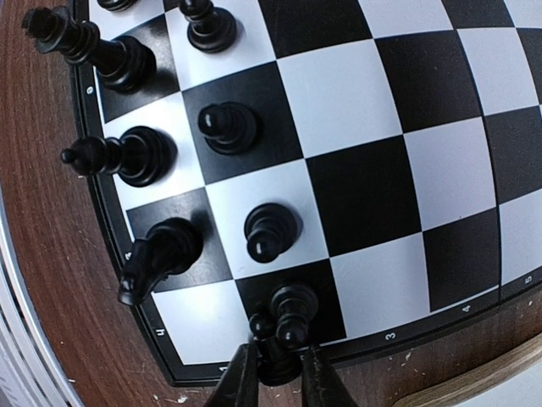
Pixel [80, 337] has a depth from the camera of 12.2 cm.
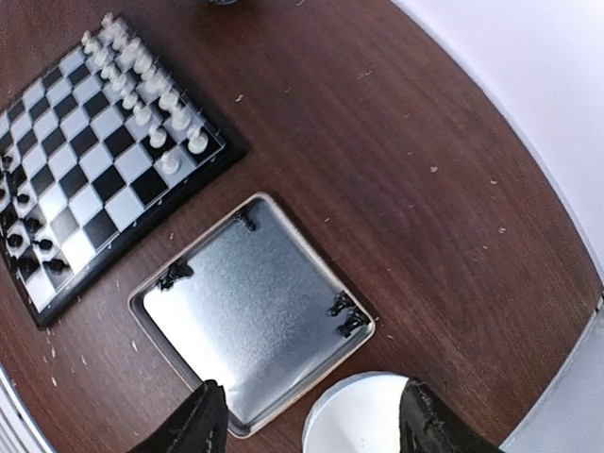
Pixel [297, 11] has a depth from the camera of 35.9 cm.
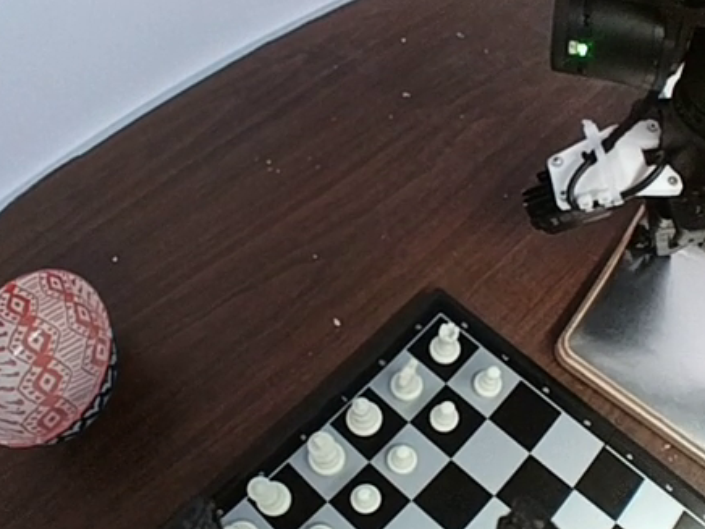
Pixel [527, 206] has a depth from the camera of 31.6 cm.
